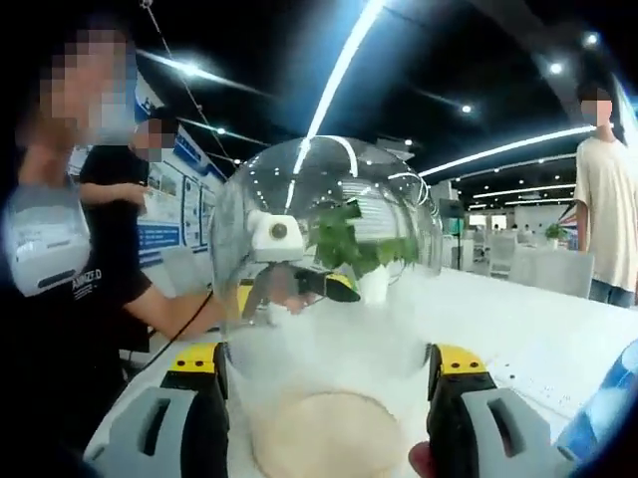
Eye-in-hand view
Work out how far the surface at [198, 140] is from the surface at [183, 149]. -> 73 cm.
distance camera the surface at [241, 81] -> 194 cm.
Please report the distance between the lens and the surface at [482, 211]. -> 438 cm.
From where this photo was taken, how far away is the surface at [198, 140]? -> 289 cm.
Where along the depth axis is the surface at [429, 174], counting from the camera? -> 447 cm.
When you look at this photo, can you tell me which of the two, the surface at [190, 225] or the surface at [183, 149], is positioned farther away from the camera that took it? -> The surface at [190, 225].
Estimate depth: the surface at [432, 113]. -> 246 cm.
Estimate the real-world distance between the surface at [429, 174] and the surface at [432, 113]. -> 221 cm.
